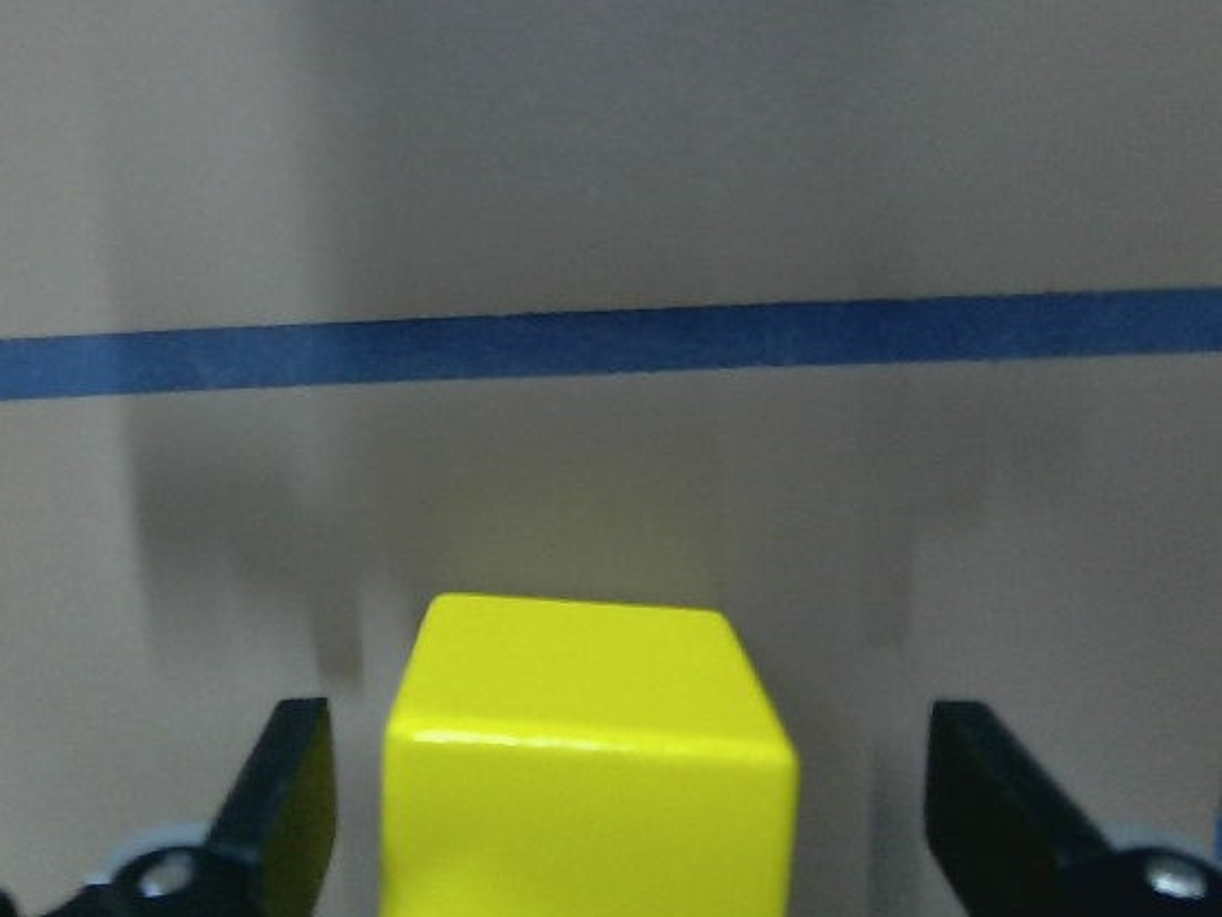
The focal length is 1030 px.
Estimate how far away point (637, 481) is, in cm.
17.5
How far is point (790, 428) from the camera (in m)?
0.17
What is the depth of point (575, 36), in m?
0.16
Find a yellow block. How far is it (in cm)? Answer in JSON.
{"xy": [586, 773], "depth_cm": 12.7}
